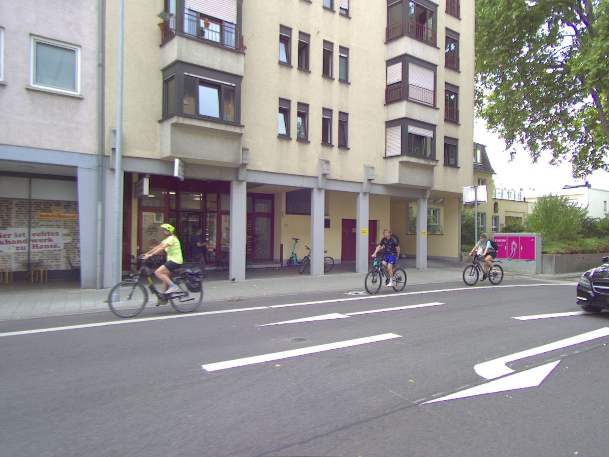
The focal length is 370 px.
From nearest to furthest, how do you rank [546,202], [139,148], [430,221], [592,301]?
[592,301], [139,148], [546,202], [430,221]

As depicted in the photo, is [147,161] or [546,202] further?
[546,202]

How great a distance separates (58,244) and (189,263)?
25.7ft

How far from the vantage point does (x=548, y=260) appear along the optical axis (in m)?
16.9

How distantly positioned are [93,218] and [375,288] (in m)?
8.36

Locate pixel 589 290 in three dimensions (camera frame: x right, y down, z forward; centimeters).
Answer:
(584, 123, 767)

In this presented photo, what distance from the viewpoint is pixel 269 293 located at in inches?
388

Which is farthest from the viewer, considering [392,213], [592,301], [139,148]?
[392,213]

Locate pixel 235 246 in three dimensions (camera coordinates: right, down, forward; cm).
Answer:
(-239, 62, 1308)

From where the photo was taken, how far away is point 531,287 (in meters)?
11.2

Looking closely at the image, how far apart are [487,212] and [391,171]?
26.7m

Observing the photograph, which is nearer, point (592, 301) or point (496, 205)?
point (592, 301)

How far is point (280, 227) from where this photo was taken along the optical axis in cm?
1742

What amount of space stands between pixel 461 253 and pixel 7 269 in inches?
810

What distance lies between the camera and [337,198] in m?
18.5

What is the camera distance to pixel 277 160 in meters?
13.9

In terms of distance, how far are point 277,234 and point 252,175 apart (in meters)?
4.67

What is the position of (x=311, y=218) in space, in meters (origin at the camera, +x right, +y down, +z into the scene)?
(0.27, -0.37, 14.77)

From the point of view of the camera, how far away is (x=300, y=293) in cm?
995

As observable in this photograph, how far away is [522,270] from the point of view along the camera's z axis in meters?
17.2

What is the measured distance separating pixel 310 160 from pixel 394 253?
548 centimetres

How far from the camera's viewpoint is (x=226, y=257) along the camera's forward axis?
15.0m

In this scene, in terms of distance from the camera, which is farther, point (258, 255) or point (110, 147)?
point (258, 255)
